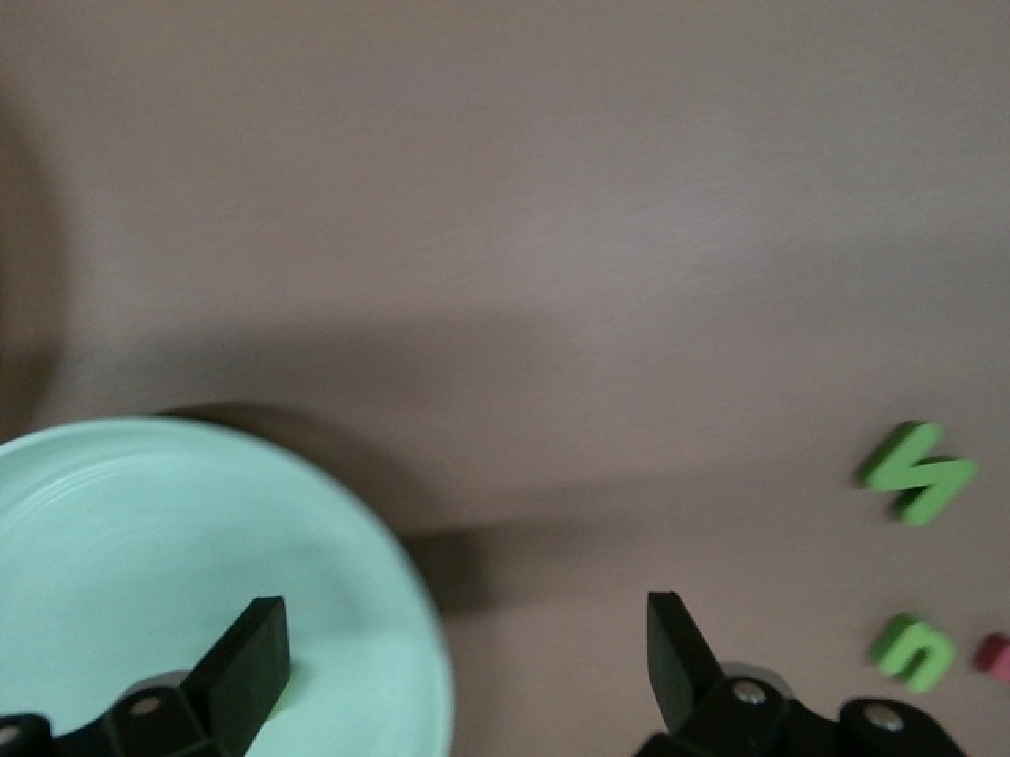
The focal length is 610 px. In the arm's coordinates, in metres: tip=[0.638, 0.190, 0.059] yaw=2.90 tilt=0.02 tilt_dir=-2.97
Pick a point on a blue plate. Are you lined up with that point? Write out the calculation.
Blue plate: pixel (145, 527)
Going straight down, the gripper lands at: (474, 522)
Error right in the picture ≈ -0.116 m
Error up in the picture ≈ 0.003 m
Picture right, in the arm's axes = (cos(yaw), sin(yaw)) = (cos(2.90), sin(2.90)) = (-0.971, 0.239)
Picture up, in the arm's axes = (-sin(yaw), cos(yaw)) = (-0.239, -0.971)
Move = error right · picture right + error up · picture up = -0.116 · (-0.971, 0.239) + 0.003 · (-0.239, -0.971) = (0.112, -0.031) m
Goal = tip + move = (0.638, 0.190) + (0.112, -0.031) = (0.750, 0.159) m
Length of the move = √(0.112² + (-0.031)²) = 0.116 m
Lined up (within 0.02 m)? 0.116 ≥ 0.02, so no
